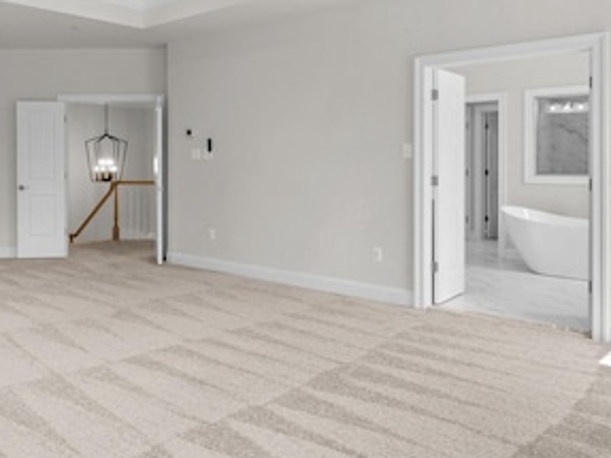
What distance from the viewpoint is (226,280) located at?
21.5 ft

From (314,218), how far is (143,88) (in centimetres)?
328

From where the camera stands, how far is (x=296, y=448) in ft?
9.29

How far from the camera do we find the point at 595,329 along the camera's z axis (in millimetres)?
4736

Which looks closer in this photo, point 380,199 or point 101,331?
point 101,331

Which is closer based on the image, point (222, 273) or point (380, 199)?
point (380, 199)

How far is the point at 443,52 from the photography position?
523 centimetres

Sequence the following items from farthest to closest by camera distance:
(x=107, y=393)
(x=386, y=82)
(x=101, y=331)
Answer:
(x=386, y=82)
(x=101, y=331)
(x=107, y=393)

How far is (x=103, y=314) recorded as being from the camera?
16.3 feet

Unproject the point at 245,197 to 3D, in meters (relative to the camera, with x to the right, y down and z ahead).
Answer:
(-0.69, -0.37, 6.72)

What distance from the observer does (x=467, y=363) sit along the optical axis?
13.6 ft

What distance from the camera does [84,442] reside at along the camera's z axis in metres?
2.75

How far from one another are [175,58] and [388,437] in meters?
5.62

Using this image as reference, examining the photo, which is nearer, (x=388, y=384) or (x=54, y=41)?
(x=388, y=384)

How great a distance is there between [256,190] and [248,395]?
11.4 feet

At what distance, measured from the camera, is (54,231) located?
782 cm

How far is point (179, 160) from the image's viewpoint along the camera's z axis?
24.3ft

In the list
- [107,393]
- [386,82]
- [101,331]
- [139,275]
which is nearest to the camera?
[107,393]

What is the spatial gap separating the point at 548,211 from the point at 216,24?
5.15 meters

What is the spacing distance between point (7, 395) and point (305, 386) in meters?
1.65

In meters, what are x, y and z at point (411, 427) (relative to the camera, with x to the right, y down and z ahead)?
(0.49, 0.94, 3.14)

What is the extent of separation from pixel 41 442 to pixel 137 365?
1080 millimetres

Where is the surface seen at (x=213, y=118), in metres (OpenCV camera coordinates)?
(-1.08, -1.30, 6.92)
